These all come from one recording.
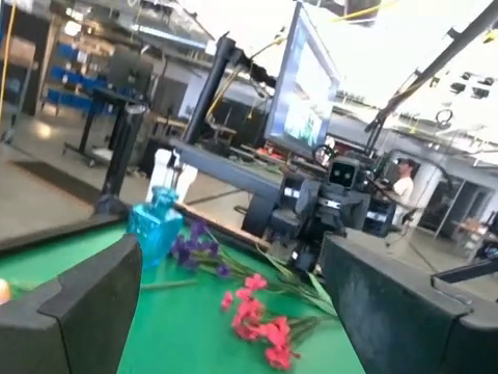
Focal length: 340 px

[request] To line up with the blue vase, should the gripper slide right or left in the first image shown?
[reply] left
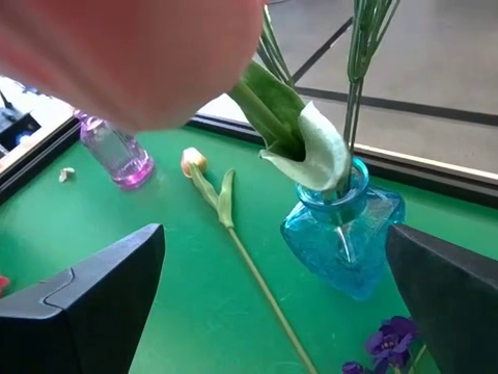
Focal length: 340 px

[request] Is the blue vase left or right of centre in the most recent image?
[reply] right
